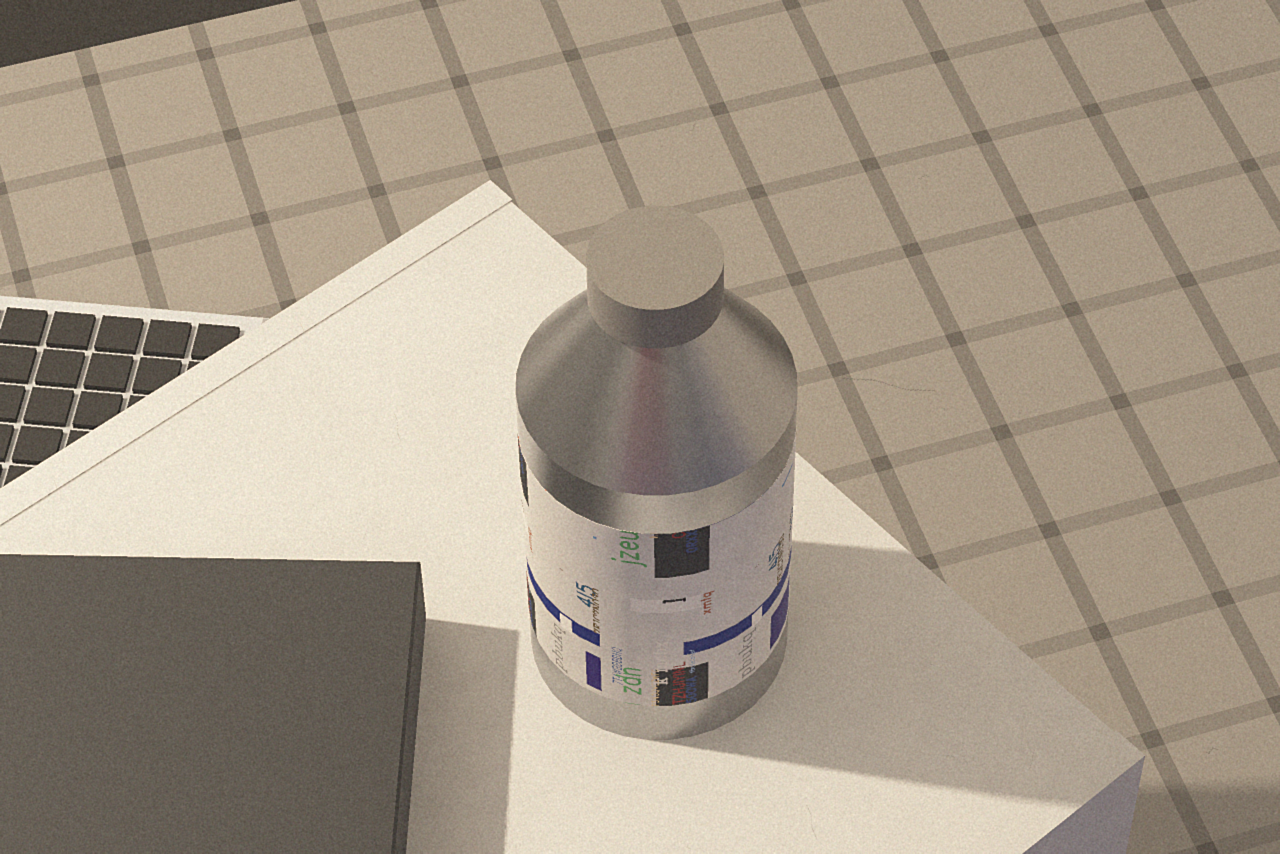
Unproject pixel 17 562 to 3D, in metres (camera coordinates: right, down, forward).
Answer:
(-0.153, 0.033, 0.825)

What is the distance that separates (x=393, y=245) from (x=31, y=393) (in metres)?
0.400

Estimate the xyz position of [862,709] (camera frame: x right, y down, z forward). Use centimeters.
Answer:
(5.5, 6.9, 82.5)

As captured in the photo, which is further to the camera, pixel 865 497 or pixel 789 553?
pixel 865 497

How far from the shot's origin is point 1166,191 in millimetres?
1364

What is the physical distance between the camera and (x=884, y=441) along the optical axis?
128.6 centimetres

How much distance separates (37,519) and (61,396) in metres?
0.424

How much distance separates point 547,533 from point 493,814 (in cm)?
7.7

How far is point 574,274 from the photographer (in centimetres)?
91.4

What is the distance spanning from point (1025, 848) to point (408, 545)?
0.577 feet

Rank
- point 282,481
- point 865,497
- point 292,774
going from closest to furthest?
point 292,774 → point 282,481 → point 865,497

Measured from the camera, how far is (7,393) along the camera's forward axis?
1.283 metres

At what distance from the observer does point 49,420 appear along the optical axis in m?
1.274

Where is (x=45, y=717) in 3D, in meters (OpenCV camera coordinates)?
(-0.141, 0.069, 0.797)

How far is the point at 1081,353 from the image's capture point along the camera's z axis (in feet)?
4.303

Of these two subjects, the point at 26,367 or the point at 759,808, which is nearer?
the point at 759,808

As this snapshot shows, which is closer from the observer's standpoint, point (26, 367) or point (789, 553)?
point (789, 553)

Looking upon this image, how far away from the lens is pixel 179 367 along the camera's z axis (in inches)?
50.78

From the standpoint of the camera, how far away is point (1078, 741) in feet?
2.687

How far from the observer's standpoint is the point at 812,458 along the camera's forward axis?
50.43 inches

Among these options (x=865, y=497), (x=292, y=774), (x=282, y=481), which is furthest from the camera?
(x=865, y=497)

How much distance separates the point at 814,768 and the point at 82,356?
0.554 m

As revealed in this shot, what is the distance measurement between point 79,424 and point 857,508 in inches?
19.30
